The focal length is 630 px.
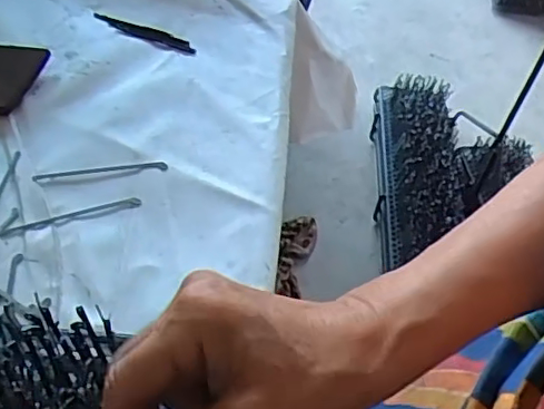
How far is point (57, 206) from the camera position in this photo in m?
0.523

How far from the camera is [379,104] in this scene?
1390 mm

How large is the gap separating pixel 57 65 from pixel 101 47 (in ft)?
0.164

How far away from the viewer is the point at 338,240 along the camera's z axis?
3.909ft

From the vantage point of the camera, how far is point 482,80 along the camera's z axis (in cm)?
146.0

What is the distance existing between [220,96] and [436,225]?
22.45 inches

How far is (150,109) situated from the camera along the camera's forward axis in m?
0.594

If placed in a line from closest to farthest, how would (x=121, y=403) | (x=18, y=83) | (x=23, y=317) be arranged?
1. (x=121, y=403)
2. (x=23, y=317)
3. (x=18, y=83)

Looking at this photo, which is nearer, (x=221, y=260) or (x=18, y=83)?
(x=221, y=260)

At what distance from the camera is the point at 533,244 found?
29.1 centimetres

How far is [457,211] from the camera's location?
108.2 cm

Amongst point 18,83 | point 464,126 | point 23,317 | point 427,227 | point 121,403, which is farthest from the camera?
point 464,126

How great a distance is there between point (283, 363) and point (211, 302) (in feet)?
0.116

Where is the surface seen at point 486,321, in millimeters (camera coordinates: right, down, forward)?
(96, 52, 281)

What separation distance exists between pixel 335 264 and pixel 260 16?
56.6cm

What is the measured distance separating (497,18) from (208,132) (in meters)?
1.364

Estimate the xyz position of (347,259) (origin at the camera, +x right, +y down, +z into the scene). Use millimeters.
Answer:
(139, 100, 1162)

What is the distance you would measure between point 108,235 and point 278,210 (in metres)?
0.139

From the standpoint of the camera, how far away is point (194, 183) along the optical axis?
54.2 centimetres

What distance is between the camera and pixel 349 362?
247 mm

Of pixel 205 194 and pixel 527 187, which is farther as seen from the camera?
pixel 205 194

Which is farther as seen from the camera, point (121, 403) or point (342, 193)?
point (342, 193)

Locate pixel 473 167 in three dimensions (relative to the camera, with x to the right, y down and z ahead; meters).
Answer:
(0.377, -0.069, 1.179)
